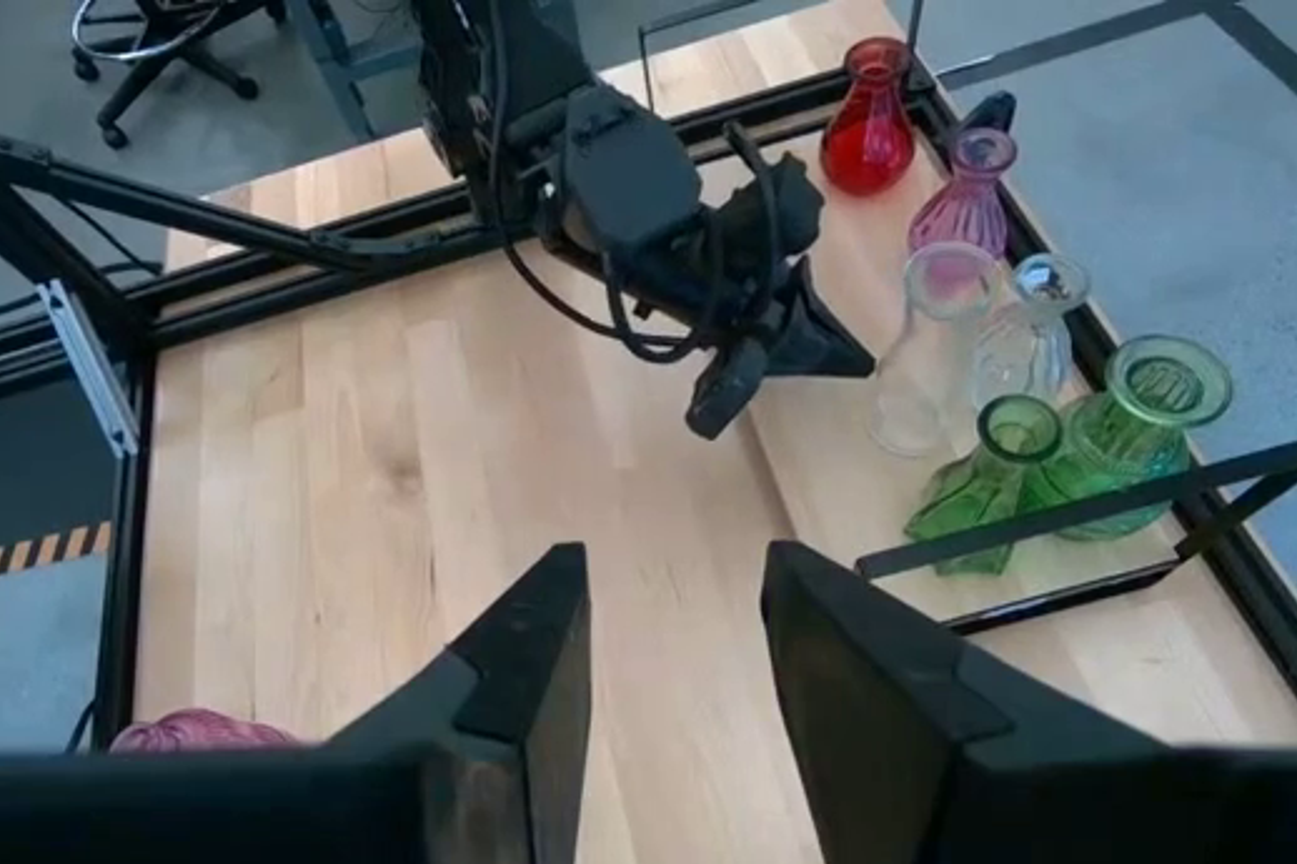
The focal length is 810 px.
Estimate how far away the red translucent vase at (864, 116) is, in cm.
56.7
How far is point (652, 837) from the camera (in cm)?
47.3
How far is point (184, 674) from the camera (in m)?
0.581
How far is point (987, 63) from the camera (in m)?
1.872
